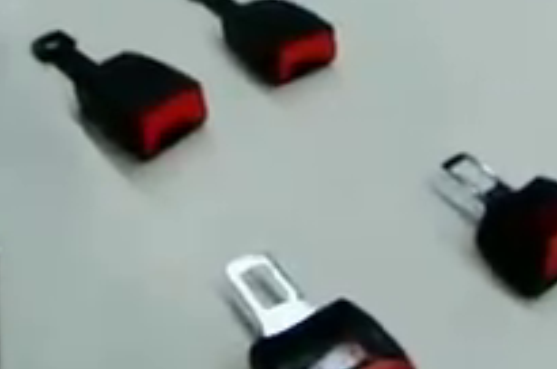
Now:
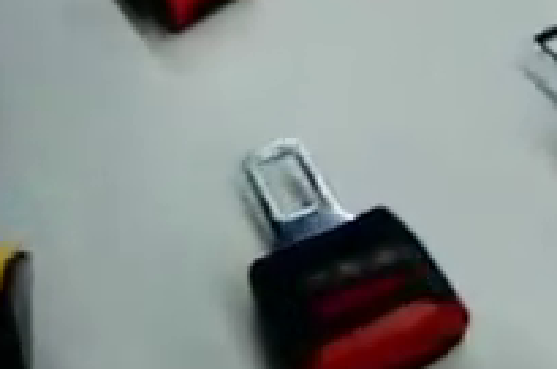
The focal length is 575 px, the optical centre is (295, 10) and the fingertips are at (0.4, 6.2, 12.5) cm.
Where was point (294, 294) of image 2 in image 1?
[290, 364]
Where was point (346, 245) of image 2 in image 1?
[319, 326]
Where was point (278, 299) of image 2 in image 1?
[273, 368]
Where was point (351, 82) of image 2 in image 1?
[298, 204]
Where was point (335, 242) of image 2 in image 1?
[310, 326]
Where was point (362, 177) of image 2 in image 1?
[317, 278]
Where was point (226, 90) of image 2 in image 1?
[196, 212]
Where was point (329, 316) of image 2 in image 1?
out of view
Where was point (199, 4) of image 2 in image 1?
[164, 137]
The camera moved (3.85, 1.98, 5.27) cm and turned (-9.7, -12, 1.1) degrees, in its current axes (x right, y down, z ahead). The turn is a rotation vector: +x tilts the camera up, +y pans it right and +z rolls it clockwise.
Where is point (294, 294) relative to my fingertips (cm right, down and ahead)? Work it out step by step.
Match in image 1: (290, 364)
Lens distortion: large, but it has little effect on this depth
With the camera's turn undone = (290, 364) rotated by (9.7, 12, -1.1) degrees = (413, 246)
Parallax in x = 413 - 294 = 119 px
Pixels from centre = 413 - 295 = 118 px
Depth = (focal length * move right - pixels from centre * move ahead) / parallax = (575 * 3.85 - 118 * 5.27) / 119 = (2213.75 - 621.86) / 119 = 1591.89 / 119 = 13.4 cm
Right of the camera ≈ 0.0 cm
Down from the camera ≈ 7.3 cm
From the fingertips = (right, down, depth) - fingertips = (0.0, 7.3, 13.4) - (0.4, 6.2, 12.5) = (-0.4, 1.1, 0.9) cm
Would closing now pinch that exact spot? maybe
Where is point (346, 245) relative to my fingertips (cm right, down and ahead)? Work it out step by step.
Match in image 1: (319, 326)
Lens distortion: large, but it has little effect on this depth
With the camera's turn undone = (319, 326) rotated by (9.7, 12, -1.1) degrees = (441, 215)
Parallax in x = 441 - 346 = 95 px
Pixels from centre = 441 - 295 = 146 px
Depth = (focal length * move right - pixels from centre * move ahead) / parallax = (575 * 3.85 - 146 * 5.27) / 95 = (2213.75 - 769.42) / 95 = 1444.33 / 95 = 15.2 cm
Right of the camera ≈ 1.4 cm
Down from the camera ≈ 6.6 cm
From the fingertips = (right, down, depth) - fingertips = (1.4, 6.6, 15.2) - (0.4, 6.2, 12.5) = (1.0, 0.4, 2.7) cm
Would closing now pinch that exact spot? no
